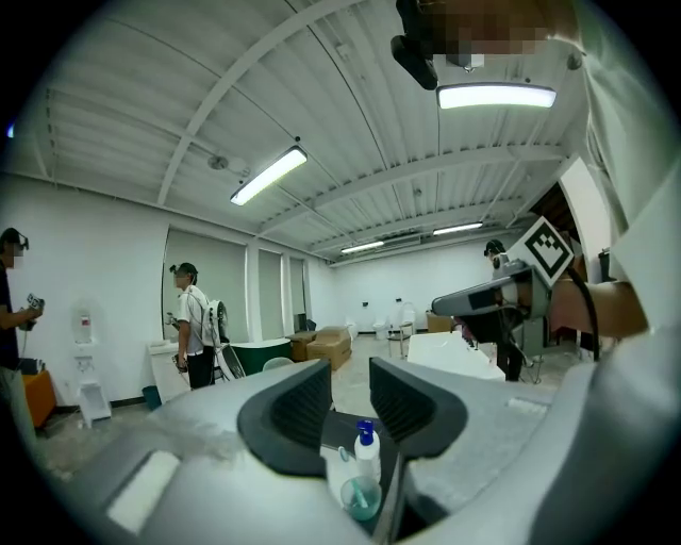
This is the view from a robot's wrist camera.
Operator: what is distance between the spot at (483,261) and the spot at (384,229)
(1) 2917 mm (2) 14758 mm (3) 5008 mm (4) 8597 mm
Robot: 1
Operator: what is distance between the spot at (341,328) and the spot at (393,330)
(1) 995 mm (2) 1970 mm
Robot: 2
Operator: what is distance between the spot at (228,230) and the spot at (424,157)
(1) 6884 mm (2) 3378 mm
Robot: 2
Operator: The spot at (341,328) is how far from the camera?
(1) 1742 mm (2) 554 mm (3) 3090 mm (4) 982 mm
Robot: 3
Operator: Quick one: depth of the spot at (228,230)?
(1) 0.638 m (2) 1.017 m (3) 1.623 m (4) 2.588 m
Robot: 4
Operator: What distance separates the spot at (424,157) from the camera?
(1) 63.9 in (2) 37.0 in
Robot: 1
